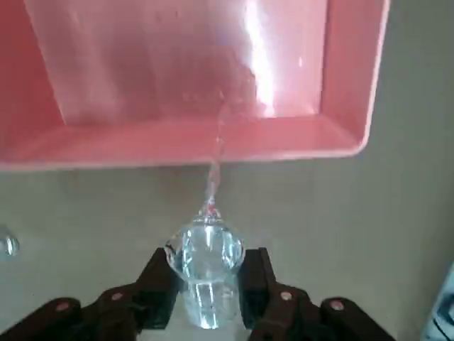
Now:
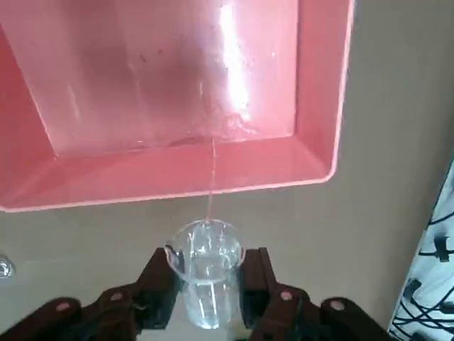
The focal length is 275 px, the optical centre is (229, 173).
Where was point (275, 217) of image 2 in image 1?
[293, 208]
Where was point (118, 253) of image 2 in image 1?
[122, 237]
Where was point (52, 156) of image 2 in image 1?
[60, 123]
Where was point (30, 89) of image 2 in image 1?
[42, 49]
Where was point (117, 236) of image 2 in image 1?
[122, 217]
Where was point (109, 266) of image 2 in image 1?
[113, 250]
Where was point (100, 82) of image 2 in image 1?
[113, 44]
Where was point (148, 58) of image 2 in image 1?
[164, 19]
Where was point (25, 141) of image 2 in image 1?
[32, 100]
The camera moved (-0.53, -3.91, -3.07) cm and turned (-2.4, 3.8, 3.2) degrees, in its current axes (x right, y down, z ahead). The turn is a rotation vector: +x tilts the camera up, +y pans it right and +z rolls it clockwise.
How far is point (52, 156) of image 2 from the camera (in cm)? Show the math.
Same point in image 1: (60, 123)
Lens distortion: small
Without the rotation = (60, 123) rotated by (2.4, -3.8, -3.2) degrees = (29, 119)
Disparity in y = 119 - 156 = -37 px
Pixels from centre = 119 - 173 = -54 px
Depth = (focal length · move down - pixels from centre · move ahead) / disparity = (275 · (-3.91) - (-54) · (-3.07)) / (-37) = (-1075.25 - 165.78) / (-37) = -1241.03 / (-37) = 33.5 cm
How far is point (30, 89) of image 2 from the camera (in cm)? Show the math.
Same point in image 1: (42, 49)
Lens distortion: small
Without the rotation = (42, 49) rotated by (2.4, -3.8, -3.2) degrees = (2, 40)
Disparity in y = 40 - 89 = -49 px
Pixels from centre = 40 - 173 = -133 px
Depth = (focal length · move down - pixels from centre · move ahead) / disparity = (275 · (-3.91) - (-133) · (-3.07)) / (-49) = (-1075.25 - 408.31) / (-49) = -1483.56 / (-49) = 30.3 cm
